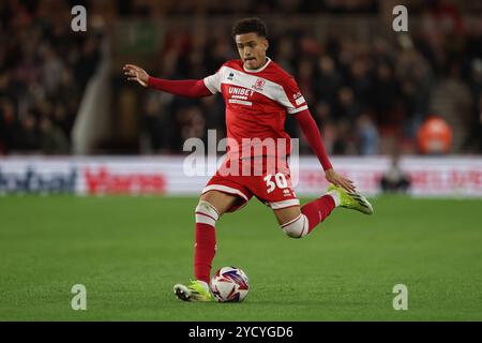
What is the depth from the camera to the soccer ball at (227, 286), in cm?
927.3
